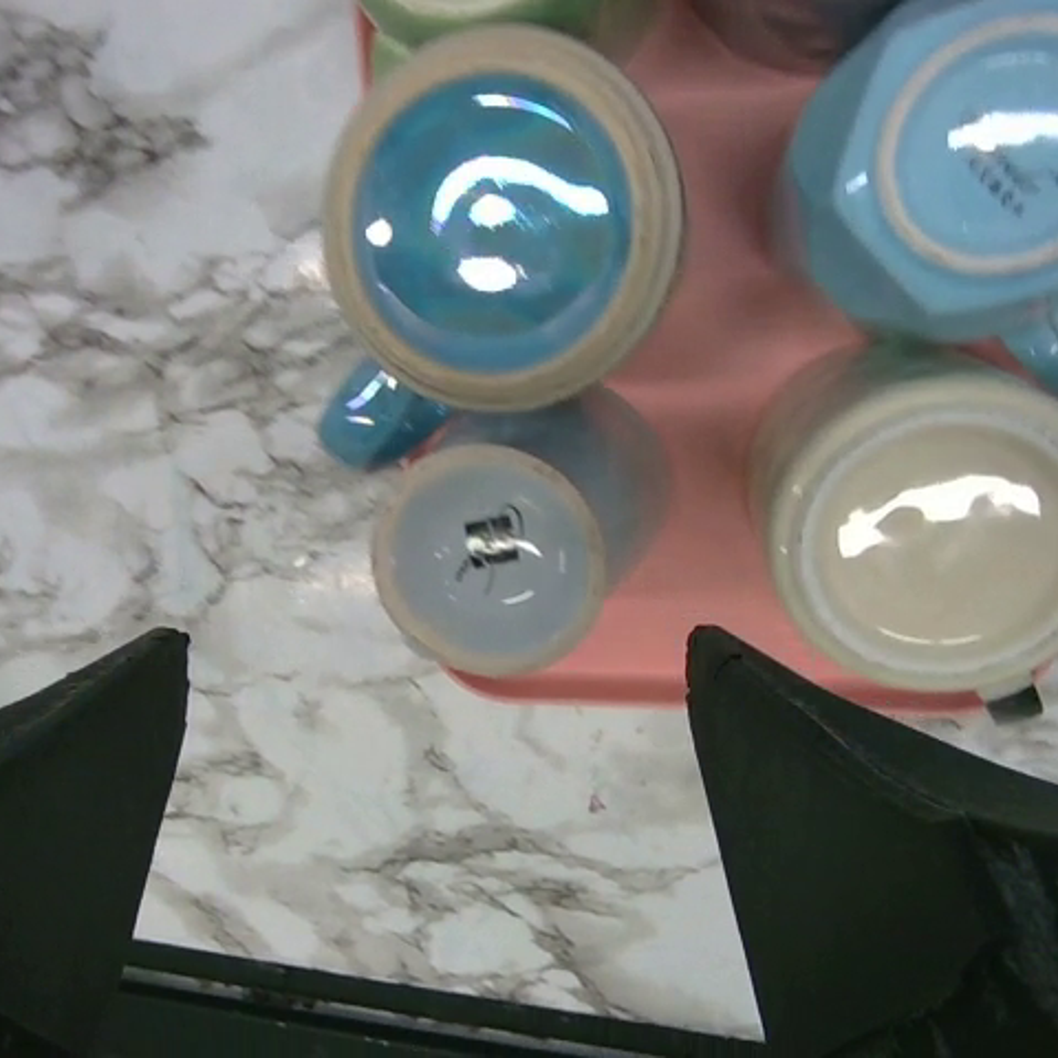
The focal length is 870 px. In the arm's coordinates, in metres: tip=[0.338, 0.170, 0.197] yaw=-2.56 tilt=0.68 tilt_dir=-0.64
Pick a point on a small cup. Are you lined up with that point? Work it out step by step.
Small cup: at (519, 523)
Spot straight below the gripper: (535, 529)
Gap right in the image ≈ -0.005 m
Gap up in the image ≈ 0.001 m
Image right, in the arm's axes = (cos(yaw), sin(yaw)) = (cos(-2.56), sin(-2.56)) = (-0.836, -0.549)
Image up, in the arm's axes = (-sin(yaw), cos(yaw)) = (0.549, -0.836)
Move = gap right · image right + gap up · image up = -0.005 · (-0.836, -0.549) + 0.001 · (0.549, -0.836) = (0.005, 0.002) m
Goal = tip + move = (0.338, 0.170) + (0.005, 0.002) = (0.343, 0.172) m
Length of the move = √(0.005² + 0.002²) = 0.005 m
Lined up (within 0.02 m)? 0.005 < 0.02, so yes
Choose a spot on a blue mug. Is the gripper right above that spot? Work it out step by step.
Blue mug: at (979, 155)
Spot straight below the gripper: (535, 529)
Gap right in the image ≈ 0.093 m
Gap up in the image ≈ 0.085 m
Image right, in the arm's axes = (cos(yaw), sin(yaw)) = (cos(-2.56), sin(-2.56)) = (-0.836, -0.549)
Image up, in the arm's axes = (-sin(yaw), cos(yaw)) = (0.549, -0.836)
Move = gap right · image right + gap up · image up = 0.093 · (-0.836, -0.549) + 0.085 · (0.549, -0.836) = (-0.031, -0.122) m
Goal = tip + move = (0.338, 0.170) + (-0.031, -0.122) = (0.307, 0.048) m
Length of the move = √((-0.031)² + (-0.122)²) = 0.126 m
Lined up (within 0.02 m)? 0.126 ≥ 0.02, so no
